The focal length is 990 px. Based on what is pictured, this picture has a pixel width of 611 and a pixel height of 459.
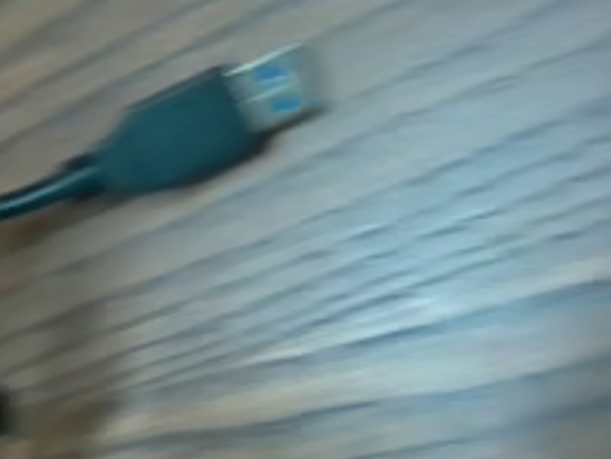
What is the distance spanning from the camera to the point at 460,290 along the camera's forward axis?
17.3 centimetres

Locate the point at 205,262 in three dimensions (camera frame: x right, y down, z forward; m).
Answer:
(-0.019, 0.006, 0.184)

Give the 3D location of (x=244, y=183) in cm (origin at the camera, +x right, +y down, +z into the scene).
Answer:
(-1.2, -0.8, 18.3)

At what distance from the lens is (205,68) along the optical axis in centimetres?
18.7

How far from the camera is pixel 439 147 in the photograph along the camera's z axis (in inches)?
6.95

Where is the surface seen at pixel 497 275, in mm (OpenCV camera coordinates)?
(30, 8, 172)

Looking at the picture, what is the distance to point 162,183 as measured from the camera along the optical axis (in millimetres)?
185

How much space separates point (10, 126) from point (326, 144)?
65 millimetres

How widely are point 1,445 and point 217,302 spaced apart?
54mm

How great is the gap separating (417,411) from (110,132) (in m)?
0.076

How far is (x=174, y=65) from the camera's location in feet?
0.620

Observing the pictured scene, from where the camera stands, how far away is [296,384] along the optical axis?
178mm

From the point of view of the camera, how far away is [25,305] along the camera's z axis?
0.628ft

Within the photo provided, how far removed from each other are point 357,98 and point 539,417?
0.202 ft

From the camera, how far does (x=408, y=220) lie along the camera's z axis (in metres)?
0.176

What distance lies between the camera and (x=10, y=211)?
19.1cm

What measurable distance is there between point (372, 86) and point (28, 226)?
2.82 inches

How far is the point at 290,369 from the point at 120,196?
0.153 ft
